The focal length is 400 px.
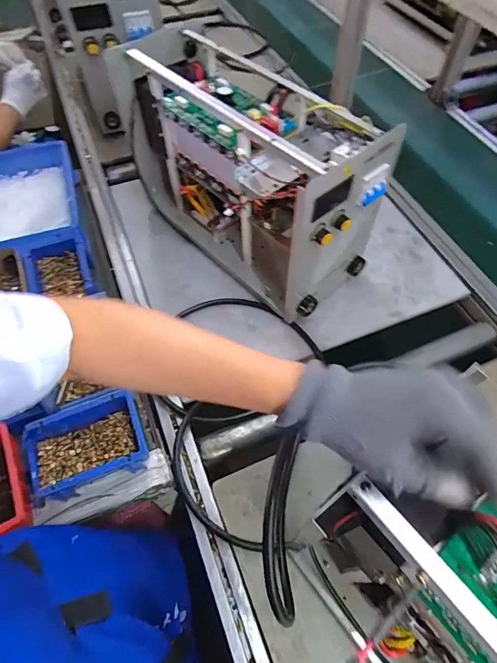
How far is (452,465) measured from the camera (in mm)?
245

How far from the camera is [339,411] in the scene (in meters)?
0.256

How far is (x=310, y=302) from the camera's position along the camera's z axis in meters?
0.691

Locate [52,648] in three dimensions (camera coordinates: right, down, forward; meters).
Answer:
(-0.137, 0.222, 0.284)

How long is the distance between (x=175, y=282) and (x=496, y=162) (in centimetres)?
85.2

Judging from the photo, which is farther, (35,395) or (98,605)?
(98,605)

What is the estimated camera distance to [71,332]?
296 millimetres

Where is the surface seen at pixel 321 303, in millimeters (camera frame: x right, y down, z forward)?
(136, -53, 732)

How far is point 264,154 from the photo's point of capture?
0.588m

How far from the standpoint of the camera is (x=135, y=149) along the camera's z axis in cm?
79.4

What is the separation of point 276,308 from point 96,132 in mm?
755

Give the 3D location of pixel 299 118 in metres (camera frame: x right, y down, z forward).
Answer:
(0.080, -0.331, 0.608)

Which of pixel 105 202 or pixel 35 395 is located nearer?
pixel 35 395

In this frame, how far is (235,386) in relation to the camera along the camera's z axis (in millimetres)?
283

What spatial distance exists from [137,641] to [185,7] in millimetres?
1828

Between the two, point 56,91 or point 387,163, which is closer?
point 387,163

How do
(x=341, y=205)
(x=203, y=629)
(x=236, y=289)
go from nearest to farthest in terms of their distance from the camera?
(x=341, y=205) → (x=203, y=629) → (x=236, y=289)

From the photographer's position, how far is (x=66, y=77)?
1.213 meters

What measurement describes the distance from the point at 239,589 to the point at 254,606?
2.7cm

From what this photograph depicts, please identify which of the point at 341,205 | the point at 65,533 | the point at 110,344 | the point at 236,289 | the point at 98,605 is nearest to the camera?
the point at 110,344

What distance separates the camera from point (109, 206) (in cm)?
94.0

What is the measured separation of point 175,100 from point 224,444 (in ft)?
1.851

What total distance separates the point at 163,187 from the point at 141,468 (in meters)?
0.607
